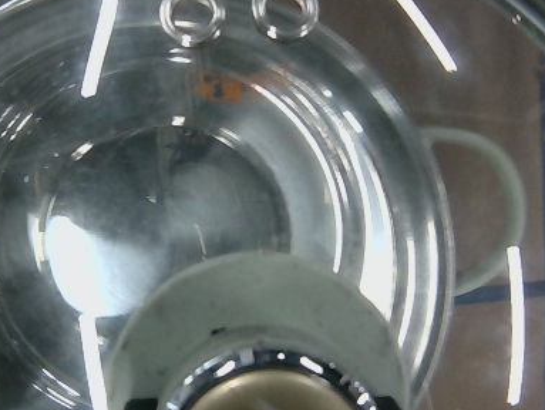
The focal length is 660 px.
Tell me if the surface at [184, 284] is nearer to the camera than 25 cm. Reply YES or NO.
YES.
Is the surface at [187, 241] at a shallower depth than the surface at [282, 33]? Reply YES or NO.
NO.
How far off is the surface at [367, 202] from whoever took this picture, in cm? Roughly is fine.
~28 cm.
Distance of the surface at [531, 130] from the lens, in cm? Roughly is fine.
~40 cm.
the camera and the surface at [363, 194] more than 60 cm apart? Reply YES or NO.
NO.
